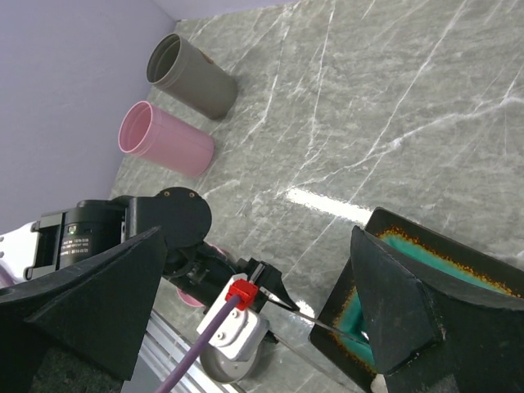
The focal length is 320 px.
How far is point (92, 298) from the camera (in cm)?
8.8
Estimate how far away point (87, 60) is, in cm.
81.9
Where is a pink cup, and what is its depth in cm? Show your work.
Location: (151, 135)
Endpoints: (123, 120), (208, 163)
Size in pixels = √((208 - 123)² + (163 - 120)²) = 95 px
True size ≈ 18.5 cm
Distance from the camera = focal length · true size / size in pixels = 320 · 18.5 / 95 = 62.3 cm
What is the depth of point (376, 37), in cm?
52.5
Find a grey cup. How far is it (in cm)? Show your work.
Location: (181, 70)
Endpoints: (153, 51), (232, 104)
Size in pixels = √((232 - 153)² + (104 - 51)²) = 95 px
True size ≈ 18.6 cm
Distance from the camera = focal length · true size / size in pixels = 320 · 18.6 / 95 = 62.7 cm
